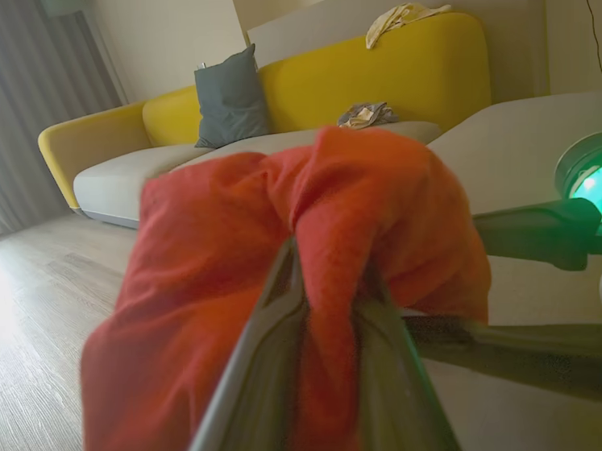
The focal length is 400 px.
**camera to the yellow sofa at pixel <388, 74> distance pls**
1357 millimetres or so.

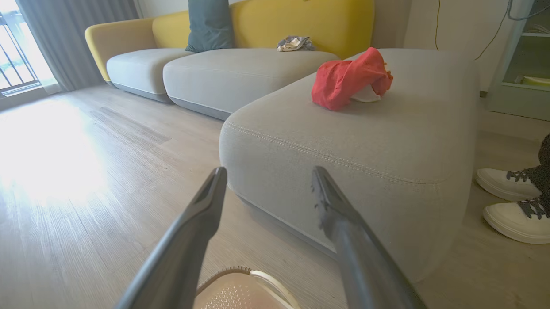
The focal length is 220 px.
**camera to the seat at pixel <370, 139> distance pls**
399 millimetres or so.

